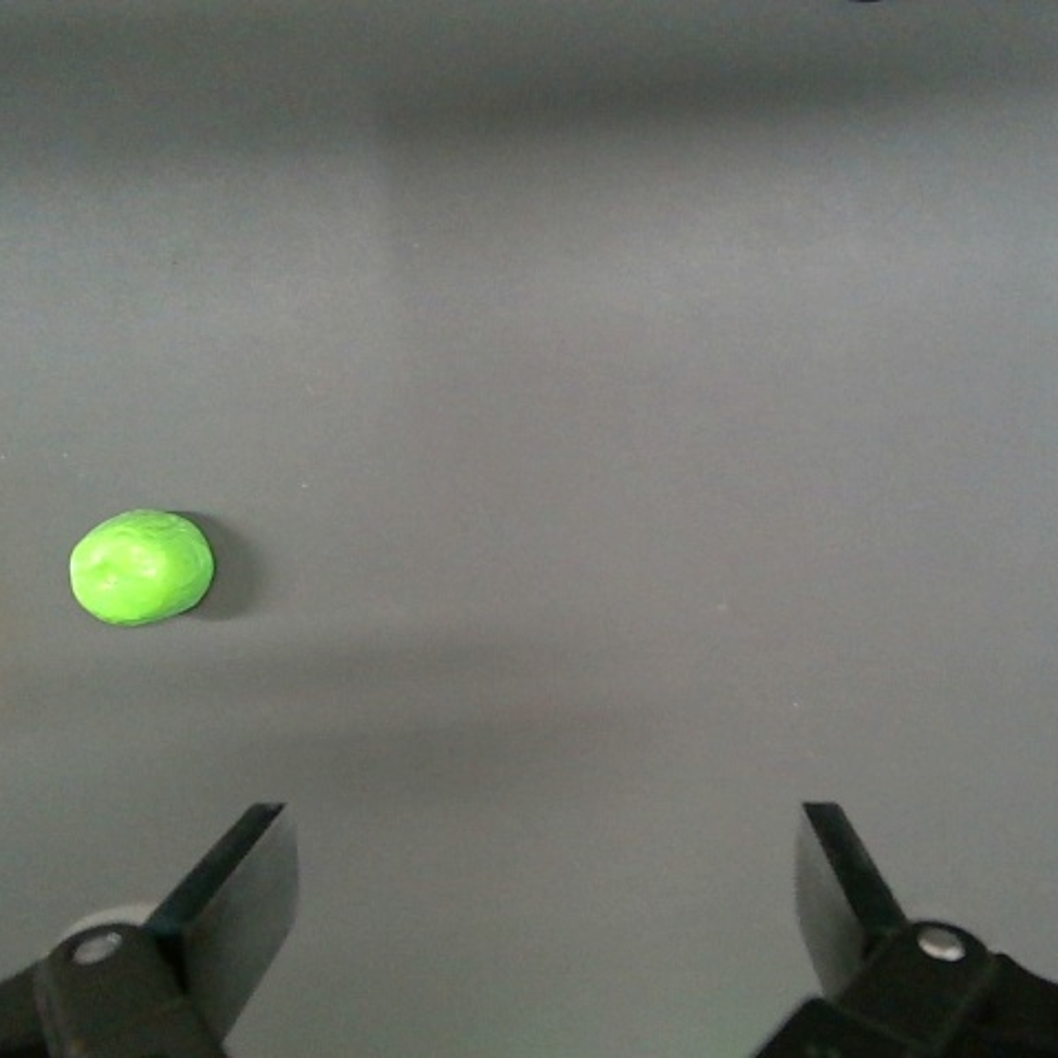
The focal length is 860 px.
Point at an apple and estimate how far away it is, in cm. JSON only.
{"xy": [142, 565], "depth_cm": 52.1}
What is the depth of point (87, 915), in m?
0.632
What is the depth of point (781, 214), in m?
0.537
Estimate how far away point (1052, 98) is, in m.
0.522
